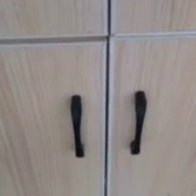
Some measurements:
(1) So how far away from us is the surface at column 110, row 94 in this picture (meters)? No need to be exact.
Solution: about 0.47 m
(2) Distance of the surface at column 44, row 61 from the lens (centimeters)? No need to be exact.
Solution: about 43 cm
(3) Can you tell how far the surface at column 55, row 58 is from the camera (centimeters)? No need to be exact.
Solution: about 42 cm
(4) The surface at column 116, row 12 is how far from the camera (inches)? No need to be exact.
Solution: about 15 in
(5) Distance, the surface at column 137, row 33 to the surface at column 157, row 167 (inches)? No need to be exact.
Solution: about 11 in
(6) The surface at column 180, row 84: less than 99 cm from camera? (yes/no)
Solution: yes
